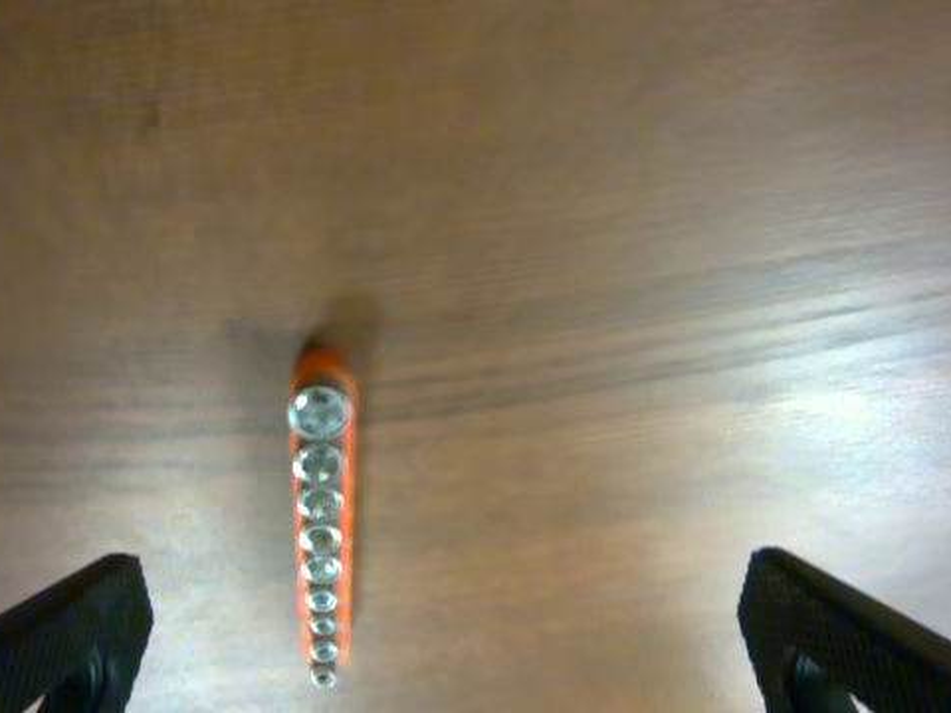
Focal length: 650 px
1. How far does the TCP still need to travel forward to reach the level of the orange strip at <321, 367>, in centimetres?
9.0 centimetres
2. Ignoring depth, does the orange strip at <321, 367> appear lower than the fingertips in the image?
no
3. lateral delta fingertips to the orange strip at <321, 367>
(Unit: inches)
1.4 inches left
